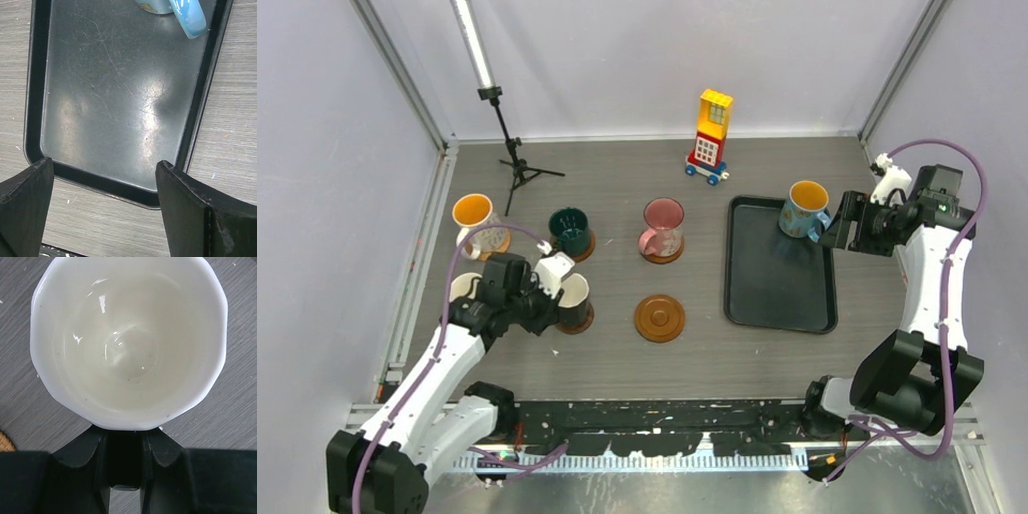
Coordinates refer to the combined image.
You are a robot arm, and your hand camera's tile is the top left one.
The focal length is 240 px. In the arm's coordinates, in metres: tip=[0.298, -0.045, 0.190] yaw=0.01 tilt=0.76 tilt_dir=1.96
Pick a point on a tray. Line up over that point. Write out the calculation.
Tray: pixel (115, 104)
Spot straight below the gripper: (150, 125)
Gap right in the image: about -0.049 m
Gap up in the image: about 0.025 m
Image right, in the arm's axes = (cos(yaw), sin(yaw)) = (cos(0.01), sin(0.01)) = (1.000, 0.010)
Image up, in the arm's axes = (-sin(yaw), cos(yaw)) = (-0.010, 1.000)
Move = gap right * image right + gap up * image up = -0.049 * (1.000, 0.010) + 0.025 * (-0.010, 1.000) = (-0.049, 0.025) m
Goal = tip + move = (0.298, -0.045) + (-0.049, 0.025) = (0.249, -0.020) m
Distance to move = sqrt((-0.049)^2 + 0.025^2) = 0.055 m
Already lined up (within 0.02 m)? 0.055 >= 0.02, so no
